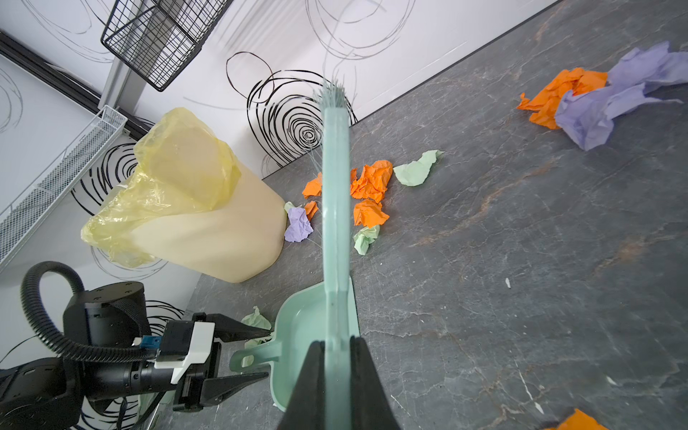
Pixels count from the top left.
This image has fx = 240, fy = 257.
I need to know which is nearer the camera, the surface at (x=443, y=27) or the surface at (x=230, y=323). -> The surface at (x=230, y=323).
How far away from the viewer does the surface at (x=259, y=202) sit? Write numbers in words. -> Forty-nine centimetres.
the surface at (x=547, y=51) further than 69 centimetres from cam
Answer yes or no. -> No.
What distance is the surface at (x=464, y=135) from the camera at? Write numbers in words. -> Thirty-five centimetres.
